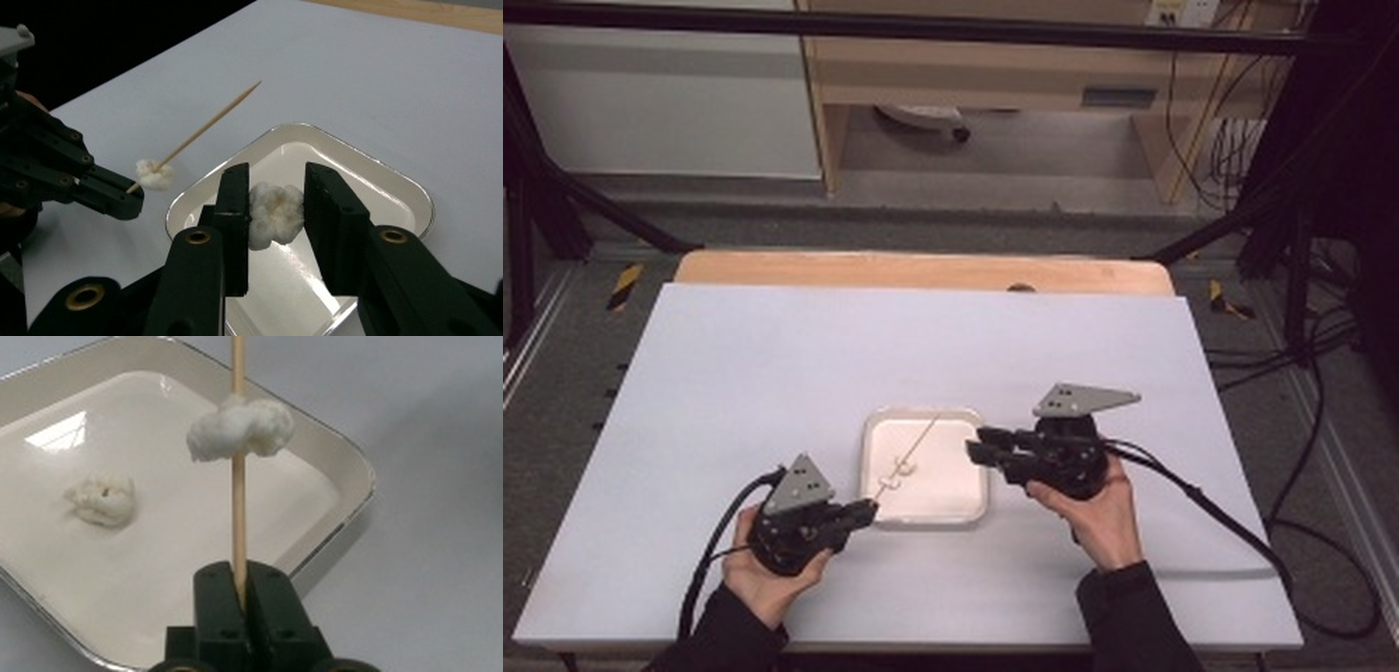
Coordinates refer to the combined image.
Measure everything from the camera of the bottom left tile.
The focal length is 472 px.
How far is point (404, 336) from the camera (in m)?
0.32
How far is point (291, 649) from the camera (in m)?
0.08
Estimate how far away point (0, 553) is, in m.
0.17
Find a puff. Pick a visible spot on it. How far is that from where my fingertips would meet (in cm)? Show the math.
Where the fingertips would meet: pixel (226, 606), depth ≈ 11.4 cm
Puff: pixel (100, 502), depth ≈ 17.5 cm
Forward = object depth − fingertip depth = 17.5 − 11.4 = 6.1 cm
Right of the fingertips ≈ -4.2 cm
Down from the fingertips ≈ -3.5 cm
Total distance = √(forward² + right² + down²) = √(6.1² + (-4.2)² + (-3.5)²) = 8.2 cm
